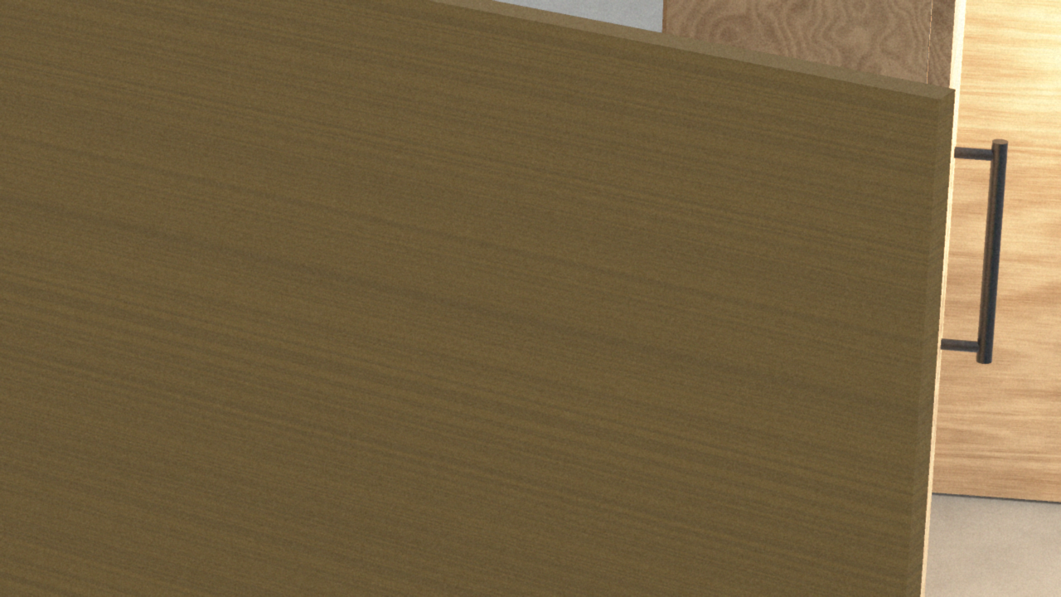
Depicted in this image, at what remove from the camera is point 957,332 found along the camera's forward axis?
2.901 metres

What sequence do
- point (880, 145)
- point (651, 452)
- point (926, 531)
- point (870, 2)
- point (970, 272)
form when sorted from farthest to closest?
point (970, 272), point (926, 531), point (870, 2), point (651, 452), point (880, 145)

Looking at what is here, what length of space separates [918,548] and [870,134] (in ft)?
0.762

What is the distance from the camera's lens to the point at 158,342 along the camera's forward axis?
2.258m

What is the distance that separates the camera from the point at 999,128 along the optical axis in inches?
111.82

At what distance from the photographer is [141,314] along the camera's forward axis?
2258 millimetres

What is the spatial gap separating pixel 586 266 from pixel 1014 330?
87.0cm

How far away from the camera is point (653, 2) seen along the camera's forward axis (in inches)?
277.40

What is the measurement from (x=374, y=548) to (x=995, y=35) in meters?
0.802

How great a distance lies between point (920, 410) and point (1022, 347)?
89.7 centimetres

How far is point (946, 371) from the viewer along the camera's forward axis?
291.4 centimetres

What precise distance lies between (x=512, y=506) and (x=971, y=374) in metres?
0.822

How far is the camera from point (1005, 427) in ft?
9.593

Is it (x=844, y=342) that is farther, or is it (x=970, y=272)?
(x=970, y=272)

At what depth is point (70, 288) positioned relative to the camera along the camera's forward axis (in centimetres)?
228.0

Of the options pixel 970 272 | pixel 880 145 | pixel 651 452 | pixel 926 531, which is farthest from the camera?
pixel 970 272

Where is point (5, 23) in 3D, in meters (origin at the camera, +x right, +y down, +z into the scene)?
(-0.304, -0.159, 2.243)

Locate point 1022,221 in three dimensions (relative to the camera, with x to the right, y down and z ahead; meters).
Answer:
(0.364, -0.057, 2.864)

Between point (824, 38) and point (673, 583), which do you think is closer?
point (673, 583)

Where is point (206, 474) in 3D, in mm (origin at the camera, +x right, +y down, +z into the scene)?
(-190, 103, 2271)

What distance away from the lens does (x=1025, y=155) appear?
284.5cm

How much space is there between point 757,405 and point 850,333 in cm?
7.3
